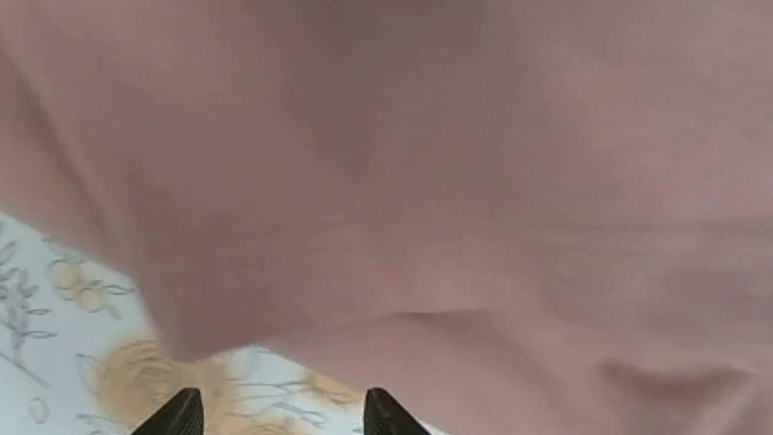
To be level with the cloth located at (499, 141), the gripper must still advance five centimetres.
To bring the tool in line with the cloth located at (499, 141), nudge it right.
